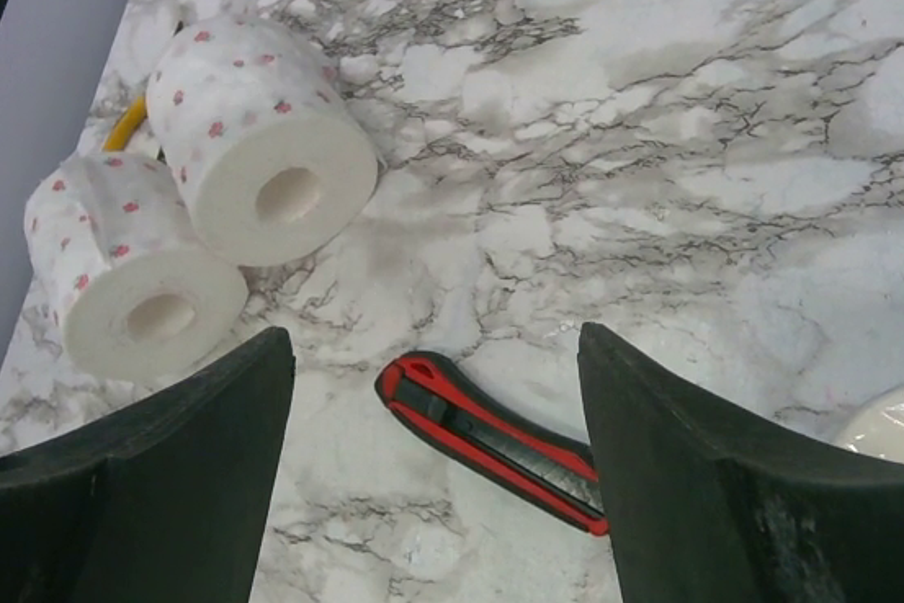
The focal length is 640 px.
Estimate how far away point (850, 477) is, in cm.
6.1
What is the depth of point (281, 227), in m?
0.38
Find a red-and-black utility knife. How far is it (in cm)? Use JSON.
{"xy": [424, 388], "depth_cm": 32.3}
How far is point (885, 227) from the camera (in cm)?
24.8
